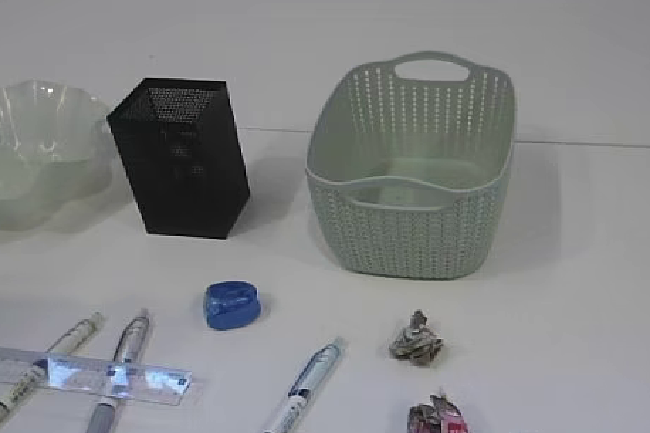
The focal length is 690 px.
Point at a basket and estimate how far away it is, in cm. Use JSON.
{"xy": [409, 161], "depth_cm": 68.0}
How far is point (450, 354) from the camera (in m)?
0.494
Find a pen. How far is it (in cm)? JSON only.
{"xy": [288, 419], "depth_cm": 44.3}
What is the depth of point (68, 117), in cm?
70.0
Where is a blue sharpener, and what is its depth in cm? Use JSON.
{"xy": [232, 305], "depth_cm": 50.7}
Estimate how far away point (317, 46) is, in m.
0.893
